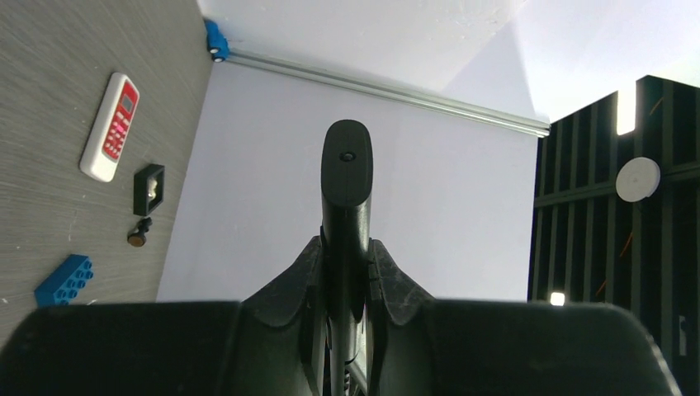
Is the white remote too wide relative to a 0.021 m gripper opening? yes
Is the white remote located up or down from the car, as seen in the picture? down
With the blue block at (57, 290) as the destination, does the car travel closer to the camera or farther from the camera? closer
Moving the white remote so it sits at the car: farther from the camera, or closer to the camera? farther
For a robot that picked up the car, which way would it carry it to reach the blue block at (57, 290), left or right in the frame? left
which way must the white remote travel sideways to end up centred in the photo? right
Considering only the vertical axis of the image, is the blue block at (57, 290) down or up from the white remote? down
